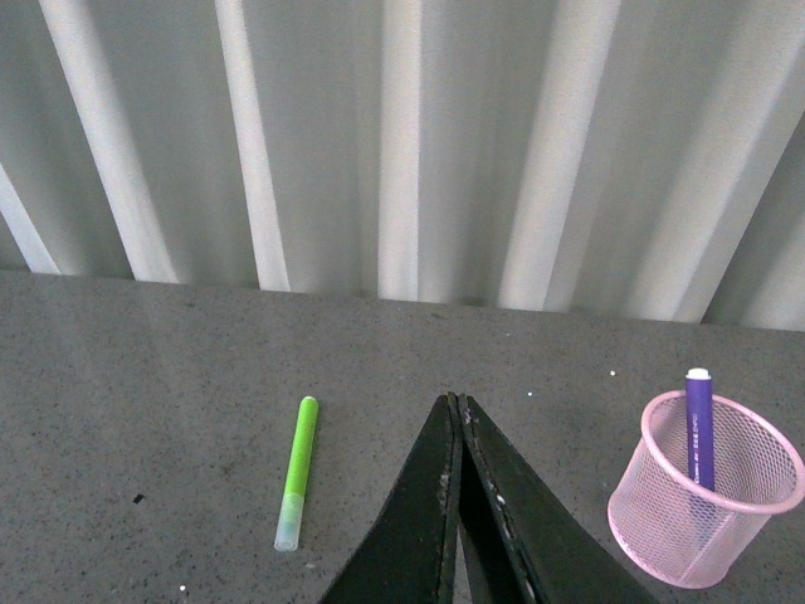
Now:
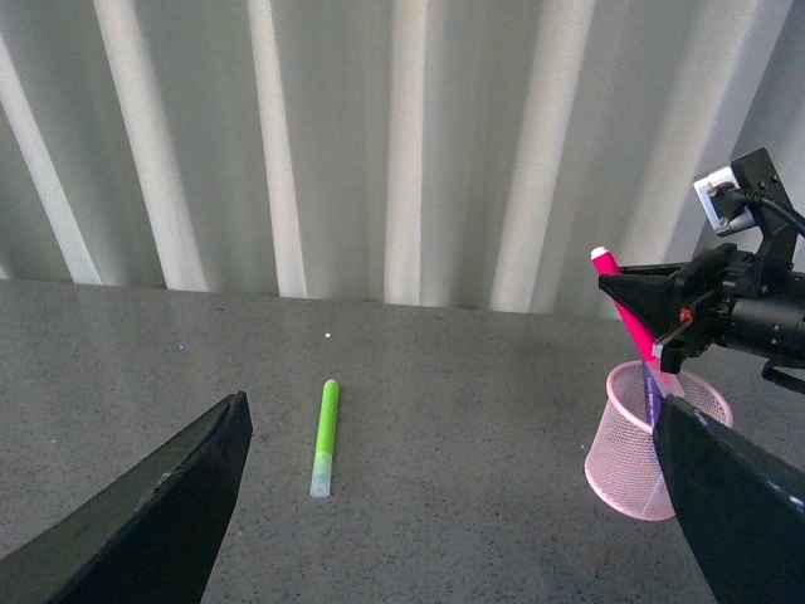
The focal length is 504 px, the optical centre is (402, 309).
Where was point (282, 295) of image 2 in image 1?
[262, 287]
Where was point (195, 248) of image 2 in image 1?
[161, 235]
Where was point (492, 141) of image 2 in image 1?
[504, 111]
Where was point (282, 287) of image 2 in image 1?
[262, 279]
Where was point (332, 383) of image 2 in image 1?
[310, 400]
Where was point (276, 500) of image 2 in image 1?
[232, 555]
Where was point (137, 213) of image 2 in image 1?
[96, 194]
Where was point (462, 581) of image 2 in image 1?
out of view
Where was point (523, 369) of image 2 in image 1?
[535, 382]
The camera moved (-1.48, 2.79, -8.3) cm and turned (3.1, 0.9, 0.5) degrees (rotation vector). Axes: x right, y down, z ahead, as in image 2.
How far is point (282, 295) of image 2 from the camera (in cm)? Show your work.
Same point in image 1: (262, 287)
Lens distortion: small
Without the rotation = (262, 287) rotated by (-3.1, -0.9, -0.5) degrees = (253, 316)
Parallax in x = 253 − 282 = -29 px
Pixels from centre = 253 − 402 = -149 px
Depth = (focal length × move right − pixels from centre × move ahead) ÷ parallax = (504 × (-1.48) − (-149) × (-8.3)) ÷ (-29) = (-745.92 − 1236.7) ÷ (-29) = -1982.62 ÷ (-29) = 68.4 cm
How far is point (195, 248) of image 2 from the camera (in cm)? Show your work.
Same point in image 1: (161, 235)
Lens distortion: small
Without the rotation = (161, 235) rotated by (-3.1, -0.9, -0.5) degrees = (152, 264)
Parallax in x = 152 − 195 = -43 px
Pixels from centre = 152 − 402 = -250 px
Depth = (focal length × move right − pixels from centre × move ahead) ÷ parallax = (504 × (-1.48) − (-250) × (-8.3)) ÷ (-43) = (-745.92 − 2075) ÷ (-43) = -2820.92 ÷ (-43) = 65.6 cm
